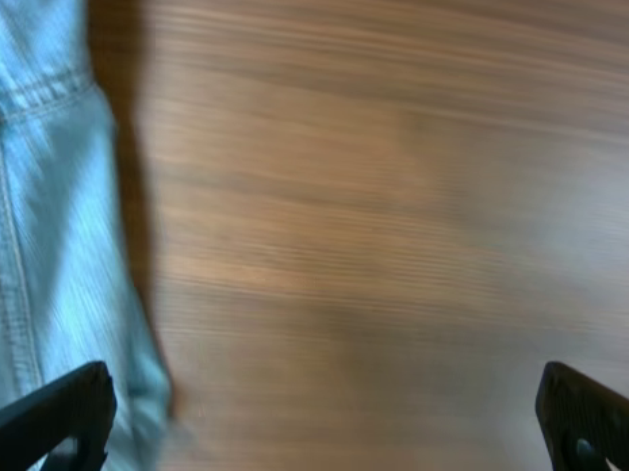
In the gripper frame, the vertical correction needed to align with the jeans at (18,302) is 47mm down.
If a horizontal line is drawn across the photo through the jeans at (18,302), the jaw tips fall below it.
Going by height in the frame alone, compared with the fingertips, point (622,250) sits higher.
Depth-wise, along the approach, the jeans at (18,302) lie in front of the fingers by 94mm.
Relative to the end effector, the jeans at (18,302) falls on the left.
